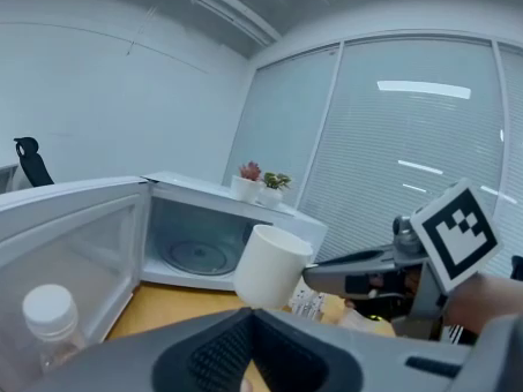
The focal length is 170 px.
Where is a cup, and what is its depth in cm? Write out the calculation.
Pixel: (274, 266)
Endpoints: (241, 257), (298, 281)
Apparent size = sqrt((298 - 241)^2 + (281 - 257)^2) = 62 px
Real size: about 7.3 cm
Depth = focal length * real size / apparent size = 170 * 7.3 / 62 = 20.0 cm
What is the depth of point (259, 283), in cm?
19.4
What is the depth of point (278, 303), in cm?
19.7
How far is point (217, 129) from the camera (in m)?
1.869
